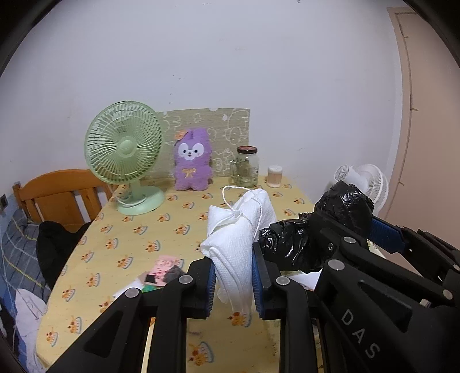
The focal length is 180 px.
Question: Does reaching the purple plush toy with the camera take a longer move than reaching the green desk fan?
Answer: yes

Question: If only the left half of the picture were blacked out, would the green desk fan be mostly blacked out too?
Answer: yes

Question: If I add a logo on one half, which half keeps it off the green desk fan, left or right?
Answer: right

